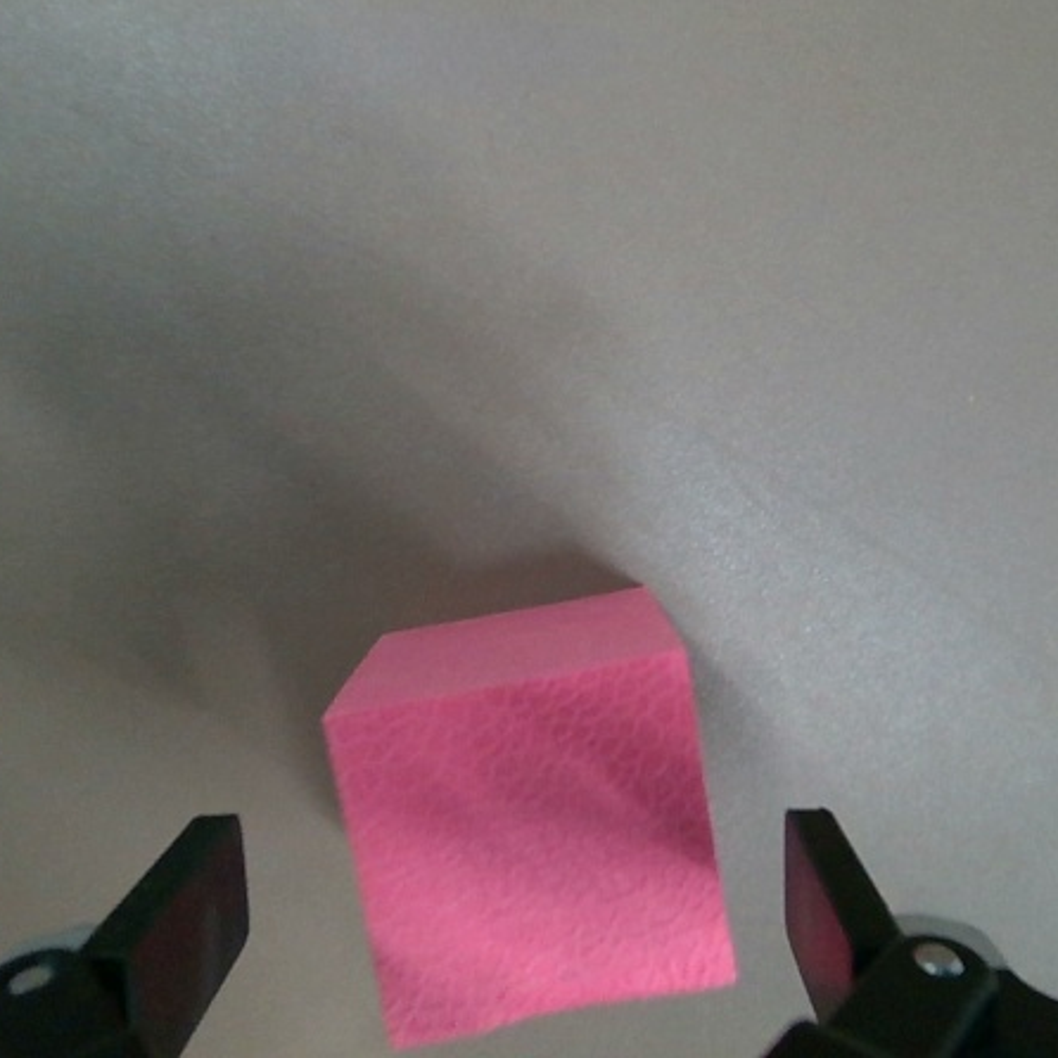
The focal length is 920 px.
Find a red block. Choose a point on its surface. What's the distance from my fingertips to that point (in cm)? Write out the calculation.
Where the fingertips would meet: pixel (516, 826), depth ~ 16.4 cm
Red block: pixel (539, 848), depth ~ 15.1 cm
Forward = object depth - fingertip depth = 15.1 - 16.4 = -1.3 cm
Right of the fingertips ~ 0.5 cm
Down from the fingertips ~ -0.1 cm
Total distance = sqrt(forward**2 + right**2 + down**2) = sqrt((-1.3)**2 + 0.5**2 + (-0.1)**2) = 1.4 cm
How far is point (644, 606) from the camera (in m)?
0.189
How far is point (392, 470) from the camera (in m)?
0.203
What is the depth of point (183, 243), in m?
0.197
